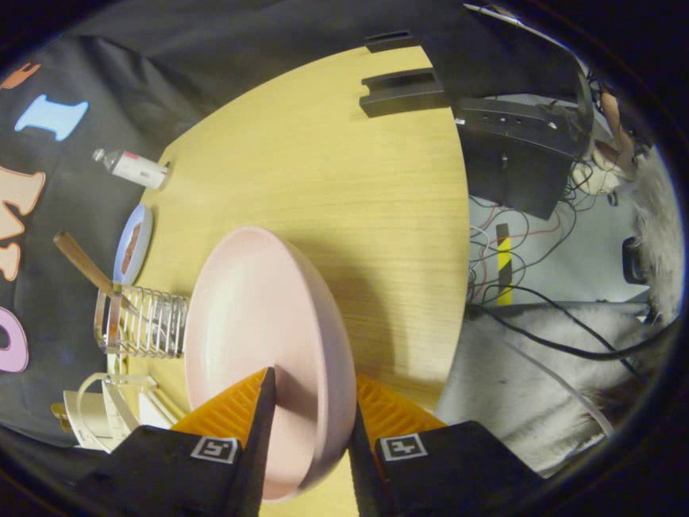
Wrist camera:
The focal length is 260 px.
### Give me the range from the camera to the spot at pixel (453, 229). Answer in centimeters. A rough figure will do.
Approximately 14 cm.

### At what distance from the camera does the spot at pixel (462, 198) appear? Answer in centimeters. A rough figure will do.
Approximately 14 cm.

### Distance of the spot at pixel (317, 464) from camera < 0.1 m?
Yes.

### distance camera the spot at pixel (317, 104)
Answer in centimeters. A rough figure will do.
Approximately 24 cm.

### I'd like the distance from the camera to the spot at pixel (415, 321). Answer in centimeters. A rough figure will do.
Approximately 14 cm.

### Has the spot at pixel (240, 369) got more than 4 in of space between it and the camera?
Yes.

